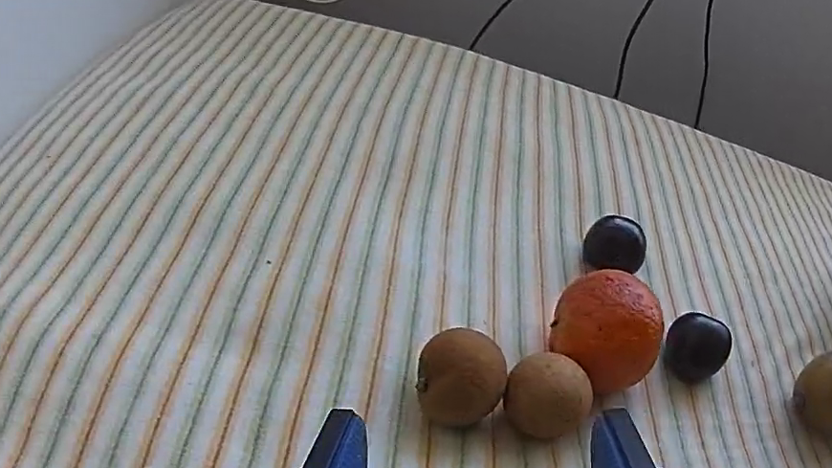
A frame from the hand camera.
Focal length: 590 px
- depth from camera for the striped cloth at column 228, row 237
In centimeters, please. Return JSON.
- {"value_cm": 18.6}
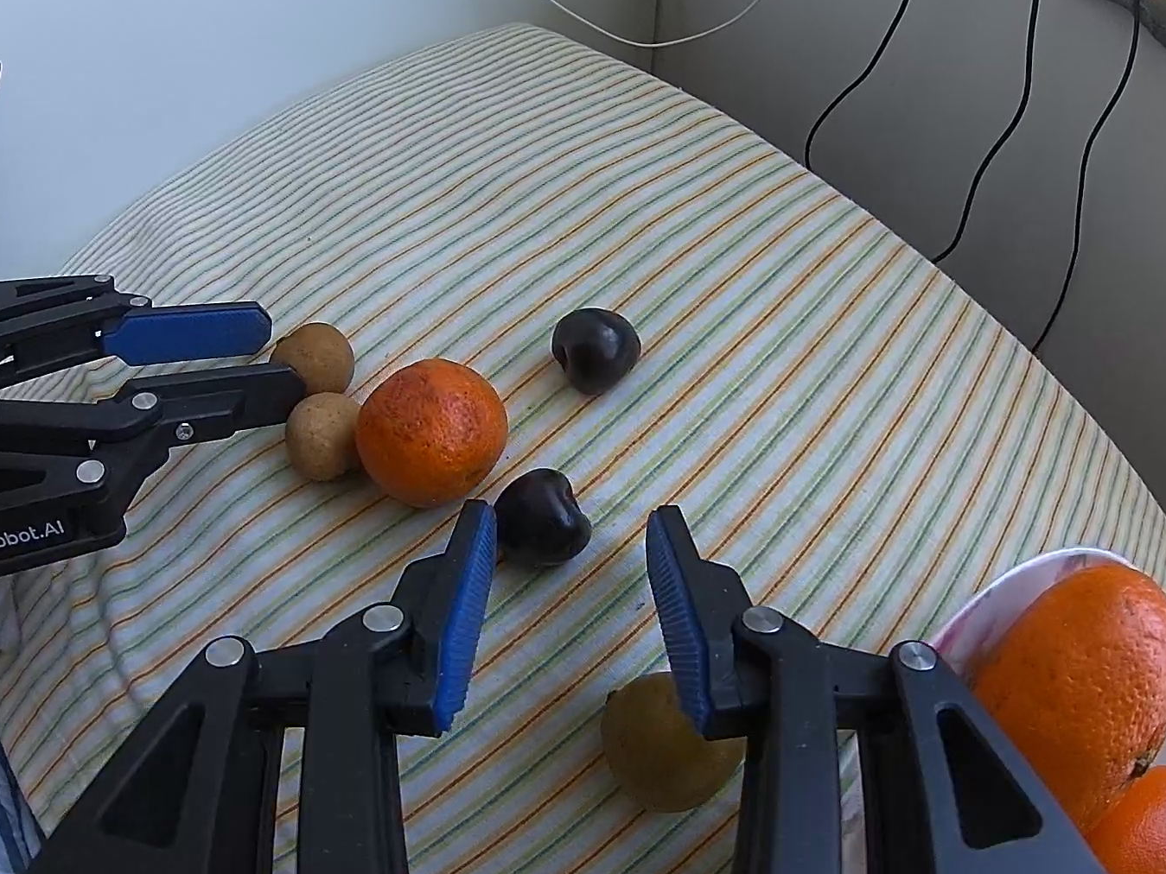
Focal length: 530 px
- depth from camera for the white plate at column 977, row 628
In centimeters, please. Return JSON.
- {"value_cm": 8.5}
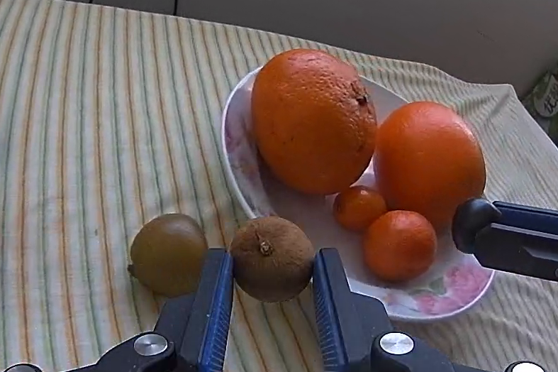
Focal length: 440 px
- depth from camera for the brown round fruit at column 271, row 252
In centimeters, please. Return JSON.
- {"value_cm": 11.5}
